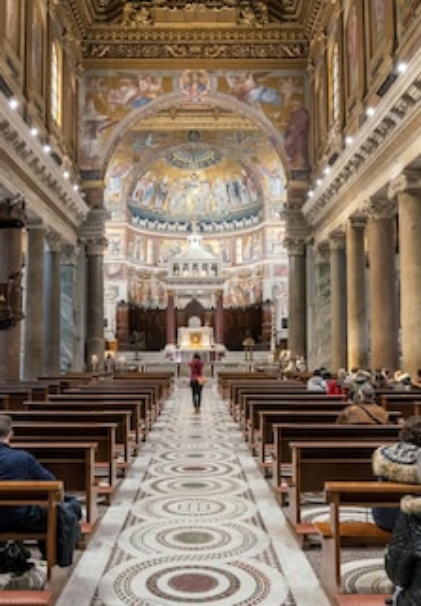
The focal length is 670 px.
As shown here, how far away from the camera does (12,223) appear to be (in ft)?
42.2

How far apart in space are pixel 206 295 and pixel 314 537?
3266 cm

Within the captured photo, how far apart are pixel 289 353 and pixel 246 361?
950 cm

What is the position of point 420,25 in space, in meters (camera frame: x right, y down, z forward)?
(3.63, -4.82, 11.31)

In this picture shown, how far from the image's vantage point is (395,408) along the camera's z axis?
28.3 ft

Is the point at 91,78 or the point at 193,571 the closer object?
the point at 193,571

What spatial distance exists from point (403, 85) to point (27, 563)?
32.7ft

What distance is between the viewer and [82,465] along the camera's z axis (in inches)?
211

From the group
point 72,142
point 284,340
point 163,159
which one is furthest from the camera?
point 163,159

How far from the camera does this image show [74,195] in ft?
66.9

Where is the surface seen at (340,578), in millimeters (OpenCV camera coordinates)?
(783, 1648, 4180)

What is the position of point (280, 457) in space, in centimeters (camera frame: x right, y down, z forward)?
(67, 147, 655)

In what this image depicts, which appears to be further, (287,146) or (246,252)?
(246,252)

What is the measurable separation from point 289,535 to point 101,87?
20123 mm

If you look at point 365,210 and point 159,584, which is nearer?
point 159,584

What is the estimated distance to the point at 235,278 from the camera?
38.5 m

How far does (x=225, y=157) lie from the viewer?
37.1 m

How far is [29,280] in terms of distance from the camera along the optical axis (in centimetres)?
1655

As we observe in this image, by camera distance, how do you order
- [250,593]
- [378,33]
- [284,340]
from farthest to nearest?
[284,340] > [378,33] > [250,593]

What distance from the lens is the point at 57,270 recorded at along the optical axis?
20186 mm

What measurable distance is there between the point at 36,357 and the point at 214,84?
11.4m

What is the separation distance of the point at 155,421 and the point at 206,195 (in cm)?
2757

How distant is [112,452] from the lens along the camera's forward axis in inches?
256
